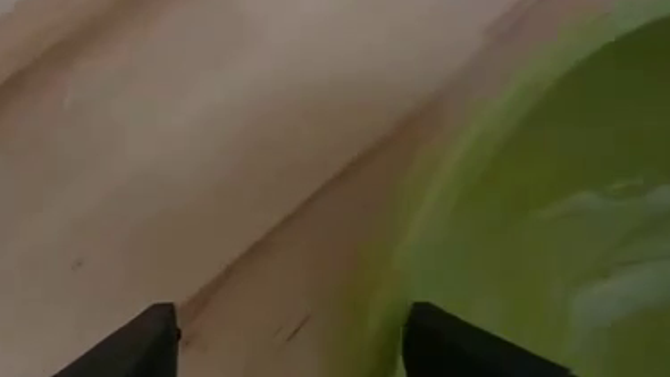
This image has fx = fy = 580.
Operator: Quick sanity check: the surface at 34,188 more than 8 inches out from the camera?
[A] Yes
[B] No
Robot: B
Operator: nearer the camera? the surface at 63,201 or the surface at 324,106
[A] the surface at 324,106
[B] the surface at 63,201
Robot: B
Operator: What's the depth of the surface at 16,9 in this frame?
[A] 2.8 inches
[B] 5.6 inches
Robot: B
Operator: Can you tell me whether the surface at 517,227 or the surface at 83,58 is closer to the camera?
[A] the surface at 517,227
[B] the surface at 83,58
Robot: B
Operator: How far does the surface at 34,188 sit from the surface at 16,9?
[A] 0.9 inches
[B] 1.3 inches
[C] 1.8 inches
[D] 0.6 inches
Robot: C
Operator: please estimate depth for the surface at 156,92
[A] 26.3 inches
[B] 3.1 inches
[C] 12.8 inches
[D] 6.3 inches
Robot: D
